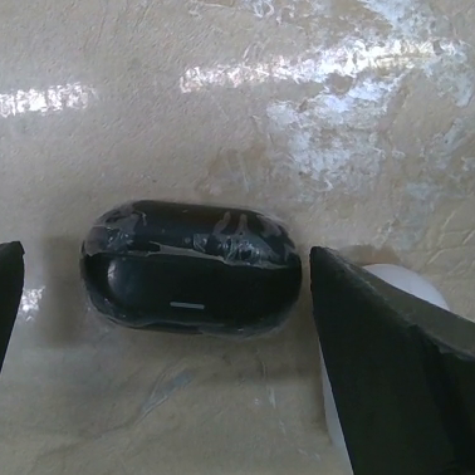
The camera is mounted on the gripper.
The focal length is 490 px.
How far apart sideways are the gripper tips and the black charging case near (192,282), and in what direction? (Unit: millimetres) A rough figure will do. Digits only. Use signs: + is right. 9
